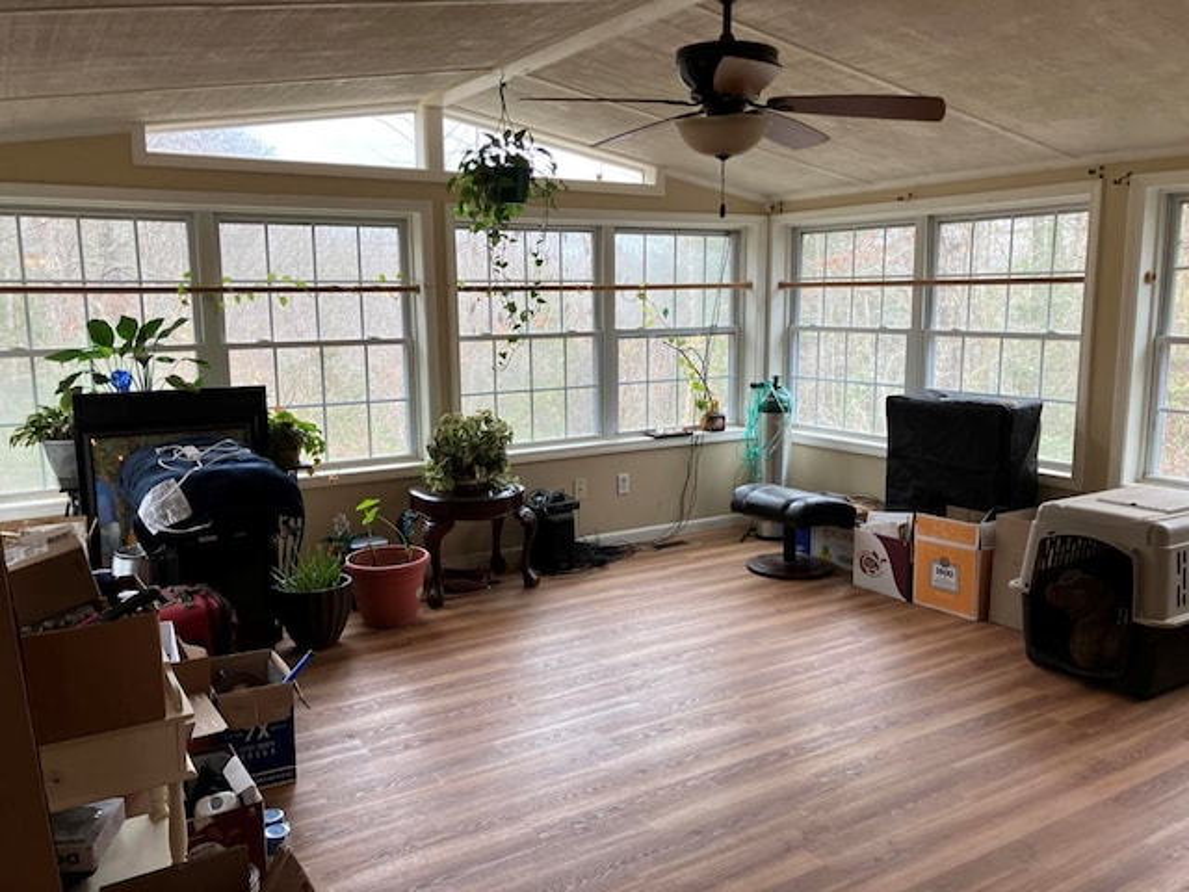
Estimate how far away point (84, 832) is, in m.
1.959
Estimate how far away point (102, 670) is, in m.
1.740
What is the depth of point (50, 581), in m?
1.832
